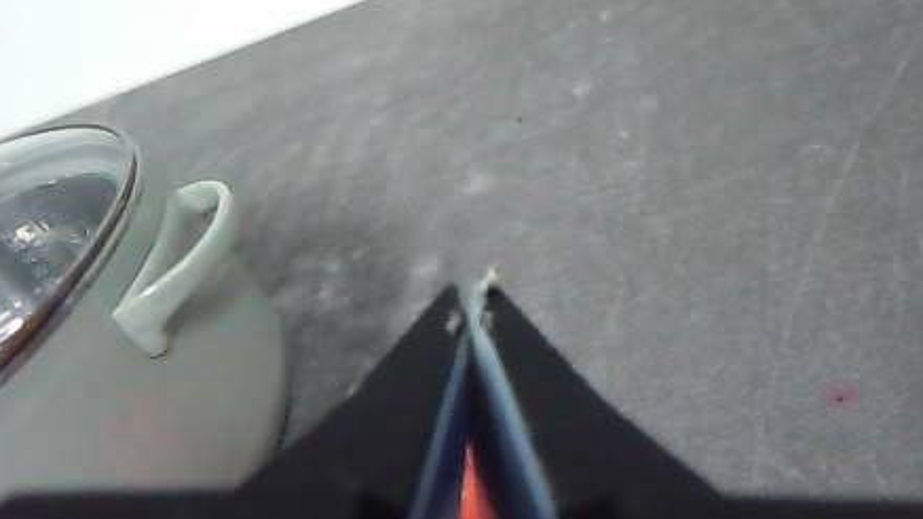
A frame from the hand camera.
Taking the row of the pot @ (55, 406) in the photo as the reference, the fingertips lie above it.
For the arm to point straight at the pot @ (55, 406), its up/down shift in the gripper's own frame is 12.7 centimetres down.
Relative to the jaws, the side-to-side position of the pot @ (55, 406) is 13.5 centimetres to the left.
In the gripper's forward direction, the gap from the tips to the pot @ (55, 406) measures 14.4 centimetres.
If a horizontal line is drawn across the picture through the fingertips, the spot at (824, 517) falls below it.
